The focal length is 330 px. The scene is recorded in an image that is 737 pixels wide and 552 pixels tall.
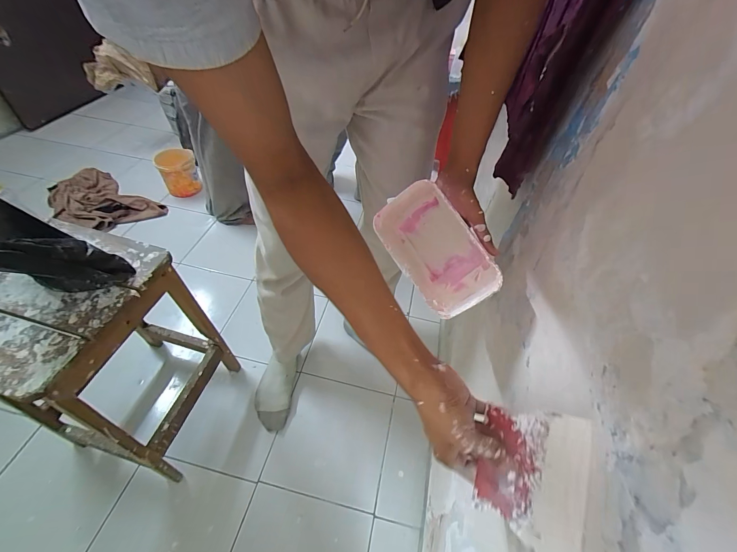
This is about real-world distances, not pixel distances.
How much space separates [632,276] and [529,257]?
0.234 metres

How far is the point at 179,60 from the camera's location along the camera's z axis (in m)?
0.220

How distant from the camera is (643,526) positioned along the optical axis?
0.691 feet

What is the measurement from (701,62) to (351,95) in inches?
15.55

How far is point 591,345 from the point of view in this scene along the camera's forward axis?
306mm

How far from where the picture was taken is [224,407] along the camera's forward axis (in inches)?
39.52

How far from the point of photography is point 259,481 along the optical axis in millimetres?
821

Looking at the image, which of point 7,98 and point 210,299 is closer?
point 210,299

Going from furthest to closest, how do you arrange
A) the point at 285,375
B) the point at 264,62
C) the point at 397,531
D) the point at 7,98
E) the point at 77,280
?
the point at 7,98
the point at 285,375
the point at 397,531
the point at 77,280
the point at 264,62

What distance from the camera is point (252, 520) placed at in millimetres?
774

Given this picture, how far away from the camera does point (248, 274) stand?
5.161ft

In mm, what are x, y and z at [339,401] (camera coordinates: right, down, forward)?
(-87, 377, 975)

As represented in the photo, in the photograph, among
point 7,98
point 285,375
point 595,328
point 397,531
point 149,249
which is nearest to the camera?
point 595,328

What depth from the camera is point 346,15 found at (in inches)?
17.37

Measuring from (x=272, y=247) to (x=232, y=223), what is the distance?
90.0 cm

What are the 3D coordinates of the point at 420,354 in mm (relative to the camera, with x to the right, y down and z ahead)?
(57, 87, 357)

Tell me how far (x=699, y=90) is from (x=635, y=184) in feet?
0.243

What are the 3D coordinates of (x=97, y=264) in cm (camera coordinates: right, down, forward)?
(-43.8, -1.9, 52.5)

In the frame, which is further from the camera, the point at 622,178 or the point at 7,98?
the point at 7,98

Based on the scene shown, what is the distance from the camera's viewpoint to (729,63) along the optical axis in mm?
222

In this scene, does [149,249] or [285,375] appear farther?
[285,375]

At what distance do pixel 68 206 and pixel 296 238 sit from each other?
1634 mm

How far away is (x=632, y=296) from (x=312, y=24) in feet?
1.607
